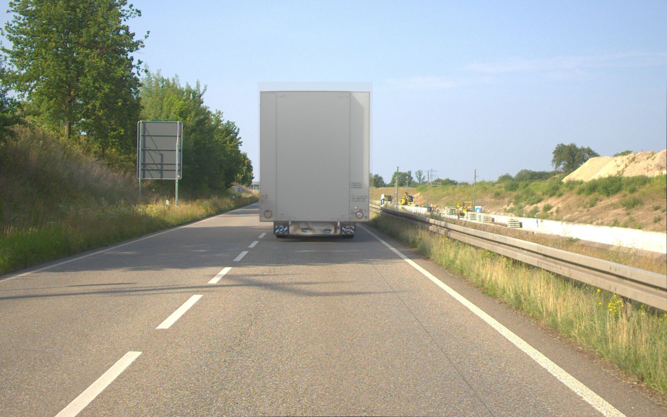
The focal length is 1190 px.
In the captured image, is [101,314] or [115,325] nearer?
[115,325]

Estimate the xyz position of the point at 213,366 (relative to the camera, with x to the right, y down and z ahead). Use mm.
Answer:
(-1017, 1398, 10306)

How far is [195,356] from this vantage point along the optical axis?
10.9 meters

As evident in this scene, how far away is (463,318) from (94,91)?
5501 cm

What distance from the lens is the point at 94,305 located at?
51.6ft

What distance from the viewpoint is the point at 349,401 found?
8566mm

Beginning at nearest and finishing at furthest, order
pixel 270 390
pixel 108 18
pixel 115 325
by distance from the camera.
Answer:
1. pixel 270 390
2. pixel 115 325
3. pixel 108 18

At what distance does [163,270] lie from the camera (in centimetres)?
2207

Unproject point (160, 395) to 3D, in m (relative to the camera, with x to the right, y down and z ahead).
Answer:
(-1.27, 1.41, 8.83)

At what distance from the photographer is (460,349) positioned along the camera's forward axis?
11367mm

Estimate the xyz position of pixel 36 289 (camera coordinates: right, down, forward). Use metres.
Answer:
(-4.55, 1.32, 18.38)

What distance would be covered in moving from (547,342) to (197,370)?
3.78 meters

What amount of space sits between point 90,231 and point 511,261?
1362 centimetres

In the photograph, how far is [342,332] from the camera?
12.7 m

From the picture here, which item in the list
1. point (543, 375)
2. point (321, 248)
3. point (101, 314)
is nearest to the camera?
point (543, 375)

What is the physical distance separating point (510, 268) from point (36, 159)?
115ft

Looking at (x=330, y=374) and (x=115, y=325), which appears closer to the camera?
(x=330, y=374)

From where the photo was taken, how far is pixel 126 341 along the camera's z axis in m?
12.0

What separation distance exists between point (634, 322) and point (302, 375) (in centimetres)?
322

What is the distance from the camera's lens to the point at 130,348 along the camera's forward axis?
11412 millimetres

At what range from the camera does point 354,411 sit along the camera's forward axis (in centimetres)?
819

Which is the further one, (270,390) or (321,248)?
(321,248)

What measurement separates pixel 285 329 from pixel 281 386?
3932 millimetres
